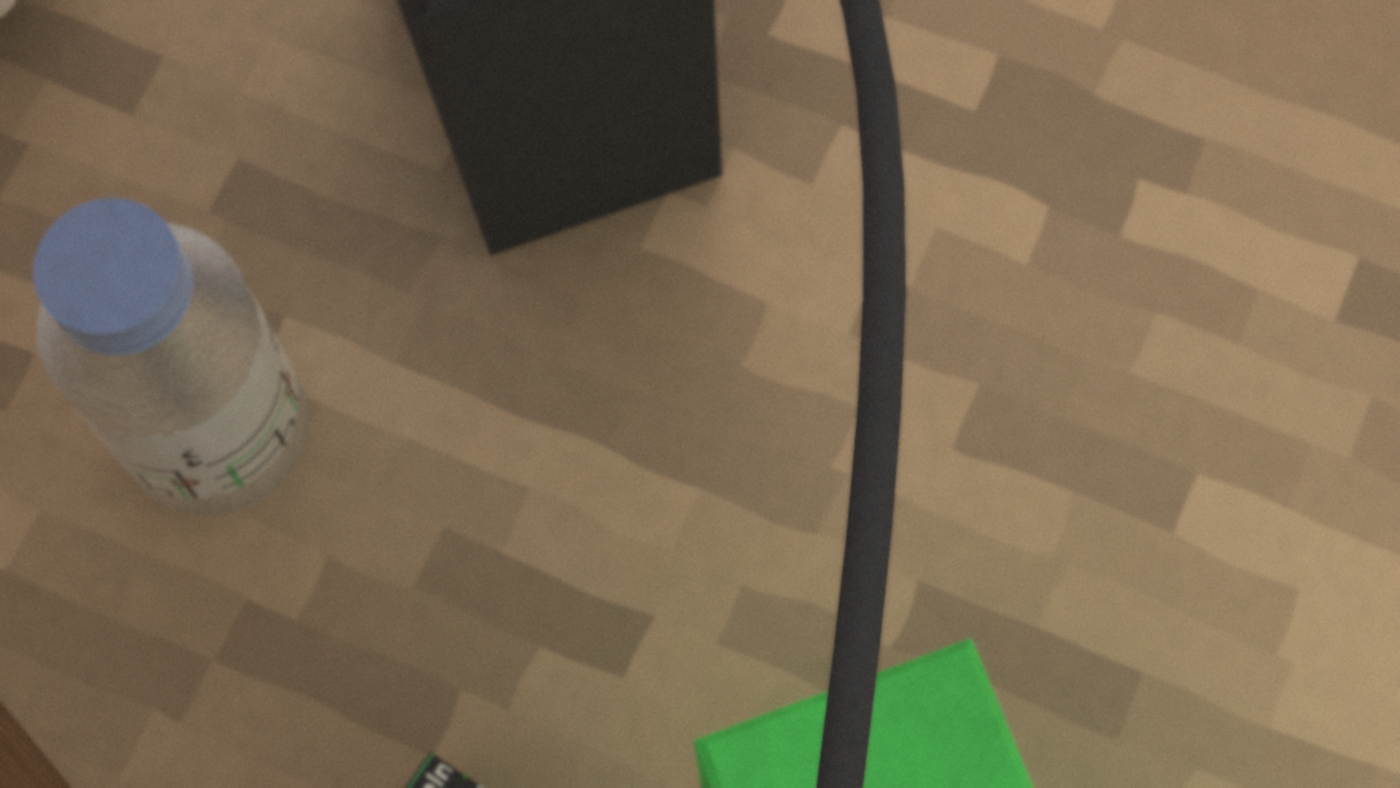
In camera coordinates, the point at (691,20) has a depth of 53 cm.
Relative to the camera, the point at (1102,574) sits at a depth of 58 cm.
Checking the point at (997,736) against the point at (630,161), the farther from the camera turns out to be the point at (630,161).
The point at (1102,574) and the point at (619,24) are 18 cm apart.
